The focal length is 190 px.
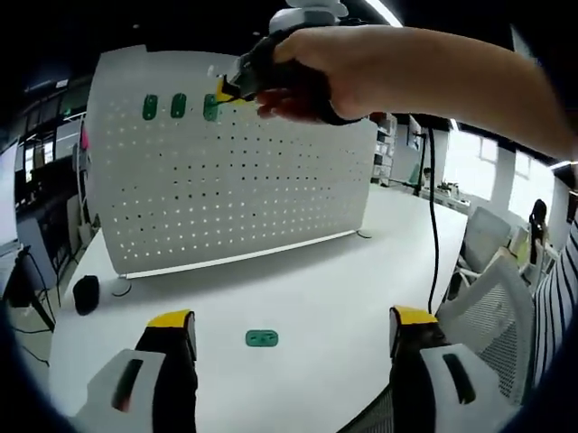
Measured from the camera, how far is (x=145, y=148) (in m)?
0.231

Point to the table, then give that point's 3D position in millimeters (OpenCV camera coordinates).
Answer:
[308, 298], at (32, 134, 321)

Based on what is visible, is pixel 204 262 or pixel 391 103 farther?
pixel 204 262

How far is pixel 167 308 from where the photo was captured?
243mm

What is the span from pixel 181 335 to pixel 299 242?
0.431 meters

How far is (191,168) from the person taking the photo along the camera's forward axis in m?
0.290

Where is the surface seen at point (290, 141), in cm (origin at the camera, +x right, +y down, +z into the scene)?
(-0.1, -17.1, 37.7)

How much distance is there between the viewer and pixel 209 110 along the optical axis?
0.266 m

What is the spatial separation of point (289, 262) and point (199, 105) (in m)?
0.367

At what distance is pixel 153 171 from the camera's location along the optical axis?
0.253 meters

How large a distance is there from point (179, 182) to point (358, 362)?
395 mm

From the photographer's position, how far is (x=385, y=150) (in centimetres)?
384.9

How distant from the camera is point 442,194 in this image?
8.503 feet

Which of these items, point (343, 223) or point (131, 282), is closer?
point (131, 282)

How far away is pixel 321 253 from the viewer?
475 millimetres

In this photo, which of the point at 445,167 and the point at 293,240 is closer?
the point at 293,240

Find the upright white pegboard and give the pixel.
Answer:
[226, 188]

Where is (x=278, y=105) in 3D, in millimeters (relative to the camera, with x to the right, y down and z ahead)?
(-11, -112, 158)

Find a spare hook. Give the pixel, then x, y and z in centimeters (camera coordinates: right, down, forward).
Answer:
[262,337], at (-3.8, 15.7, 22.4)

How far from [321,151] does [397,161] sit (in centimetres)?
492.2
